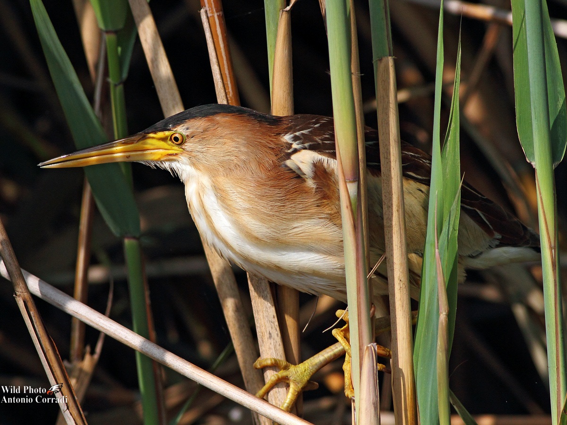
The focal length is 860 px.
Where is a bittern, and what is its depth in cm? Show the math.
Location: (298, 196)
Edges: (46, 162), (536, 257)
Size in pixels = √((536 - 46)² + (257 - 162)²) = 499 px
Physical size ≈ 23.5 cm
Depth = focal length · physical size / size in pixels = 860 · 23.5 / 499 = 40.5 cm
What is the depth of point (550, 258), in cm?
31.6
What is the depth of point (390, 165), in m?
0.333
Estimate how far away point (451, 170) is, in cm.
32.3
